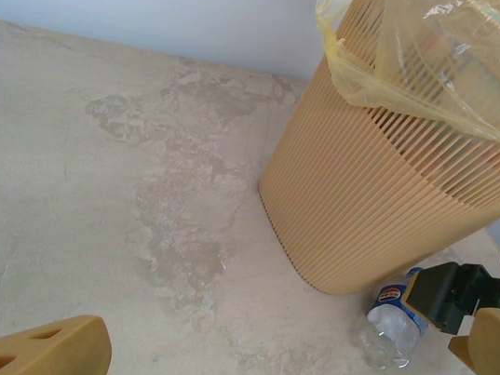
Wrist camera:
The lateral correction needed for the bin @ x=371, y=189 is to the right.
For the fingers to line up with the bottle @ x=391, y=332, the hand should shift 11.7 cm right.
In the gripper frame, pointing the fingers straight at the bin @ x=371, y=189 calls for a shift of 7.3 cm right and 5.9 cm down.
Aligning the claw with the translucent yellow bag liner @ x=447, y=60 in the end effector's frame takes 10.0 cm right and 4.9 cm up.
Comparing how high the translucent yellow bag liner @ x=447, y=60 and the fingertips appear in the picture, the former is higher.
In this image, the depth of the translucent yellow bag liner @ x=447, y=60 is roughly 22.4 cm.
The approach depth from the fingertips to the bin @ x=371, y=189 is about 21.3 cm.
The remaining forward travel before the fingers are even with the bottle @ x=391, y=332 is 22.4 cm.
